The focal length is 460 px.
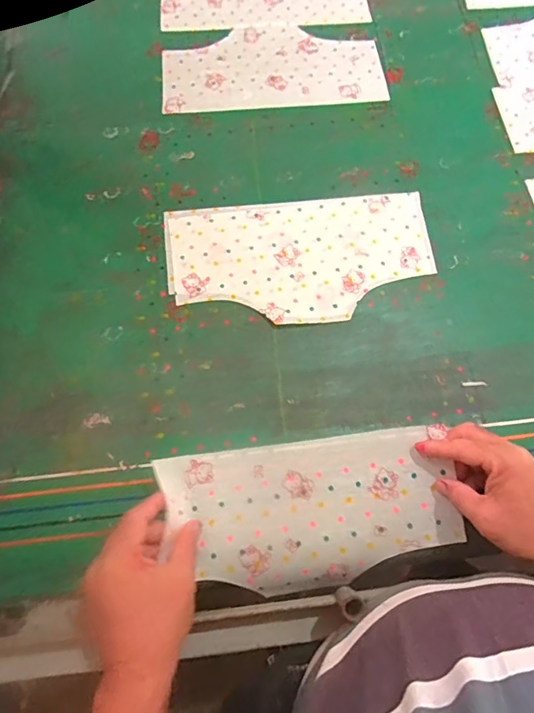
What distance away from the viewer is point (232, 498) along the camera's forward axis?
49.1 centimetres

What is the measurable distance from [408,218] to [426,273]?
84 mm

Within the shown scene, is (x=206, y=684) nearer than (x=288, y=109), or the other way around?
(x=206, y=684)

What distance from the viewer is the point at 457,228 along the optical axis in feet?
1.981

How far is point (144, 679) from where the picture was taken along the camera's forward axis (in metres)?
0.347

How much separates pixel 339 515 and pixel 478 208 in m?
0.435

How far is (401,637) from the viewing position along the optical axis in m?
0.330

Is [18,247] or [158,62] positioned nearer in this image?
[18,247]

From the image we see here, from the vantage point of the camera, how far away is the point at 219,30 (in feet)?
2.394

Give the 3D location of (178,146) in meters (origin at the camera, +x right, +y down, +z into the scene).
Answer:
(-0.123, -0.292, 0.646)

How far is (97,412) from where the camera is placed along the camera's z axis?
0.519m

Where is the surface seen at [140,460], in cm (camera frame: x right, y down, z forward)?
(-13.7, 11.3, 50.2)

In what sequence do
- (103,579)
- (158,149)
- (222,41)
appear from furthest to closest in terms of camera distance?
(222,41), (158,149), (103,579)

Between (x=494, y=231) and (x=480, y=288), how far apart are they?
0.290 ft

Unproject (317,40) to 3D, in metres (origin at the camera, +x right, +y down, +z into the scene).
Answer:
(0.078, -0.490, 0.720)

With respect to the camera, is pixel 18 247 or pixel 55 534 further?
pixel 18 247

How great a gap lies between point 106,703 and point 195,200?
538mm

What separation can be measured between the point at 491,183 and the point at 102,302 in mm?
534

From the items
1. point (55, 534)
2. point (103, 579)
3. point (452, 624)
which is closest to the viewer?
point (452, 624)

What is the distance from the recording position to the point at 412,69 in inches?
27.73

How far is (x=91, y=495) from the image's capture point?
1.618 feet

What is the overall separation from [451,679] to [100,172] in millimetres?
660

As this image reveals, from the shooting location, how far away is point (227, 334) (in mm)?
550
